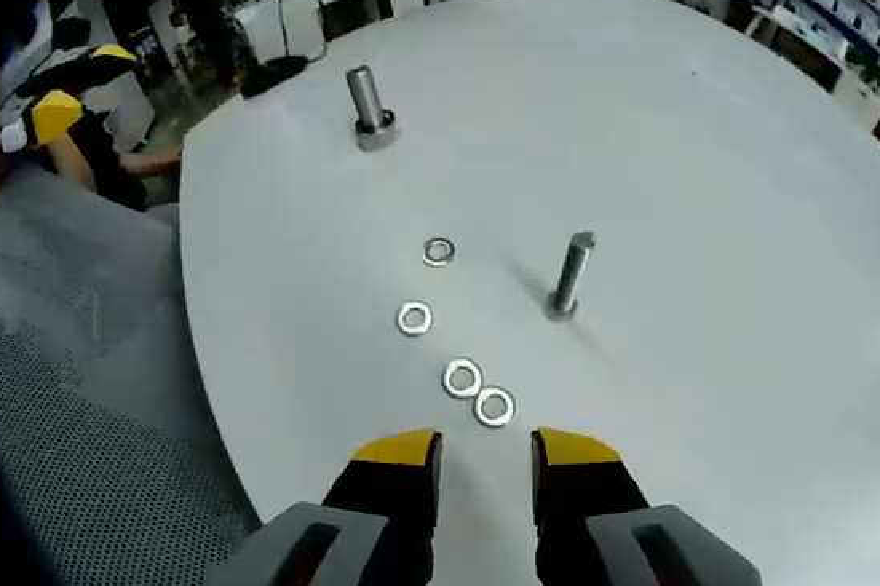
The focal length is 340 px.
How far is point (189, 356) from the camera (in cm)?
18.2
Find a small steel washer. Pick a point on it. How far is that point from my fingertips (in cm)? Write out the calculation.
Where the fingertips would meet: pixel (499, 421), depth ≈ 12.8 cm
Small steel washer: pixel (489, 391), depth ≈ 14.9 cm
Forward = object depth − fingertip depth = 14.9 − 12.8 = 2.1 cm
Right of the fingertips ≈ -0.3 cm
Down from the fingertips ≈ -0.6 cm
Total distance = √(forward² + right² + down²) = √(2.1² + (-0.3)² + (-0.6)²) = 2.2 cm
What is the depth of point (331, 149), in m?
0.25
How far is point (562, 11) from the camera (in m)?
0.42
